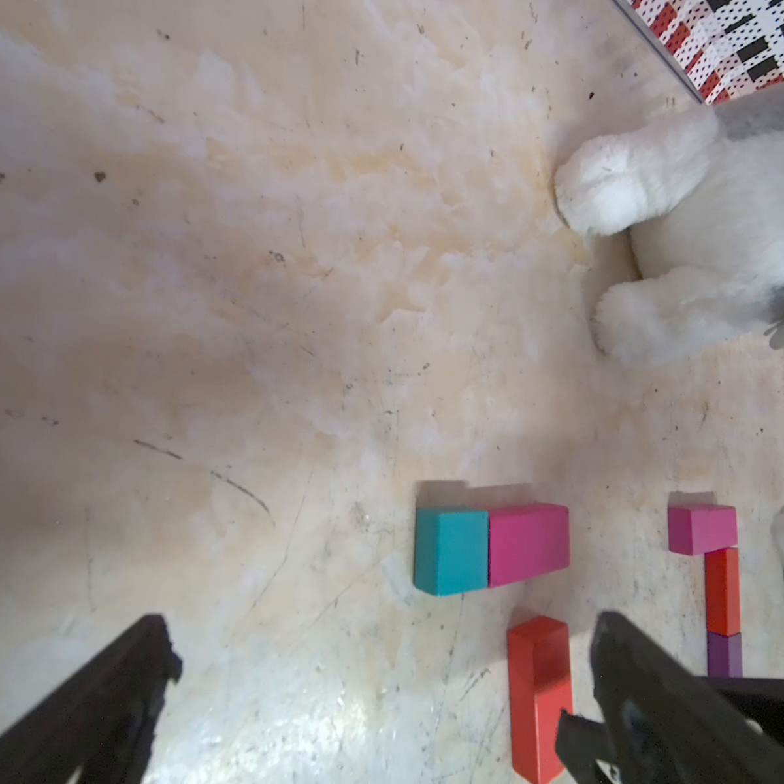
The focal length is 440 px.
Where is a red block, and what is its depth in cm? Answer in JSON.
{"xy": [538, 657], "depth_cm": 20.5}
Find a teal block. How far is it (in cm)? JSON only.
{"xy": [451, 529], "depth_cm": 17.6}
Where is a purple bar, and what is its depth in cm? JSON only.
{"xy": [721, 646], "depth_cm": 33.1}
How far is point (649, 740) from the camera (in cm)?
7.8
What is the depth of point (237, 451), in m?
0.144
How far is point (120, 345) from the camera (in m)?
0.127
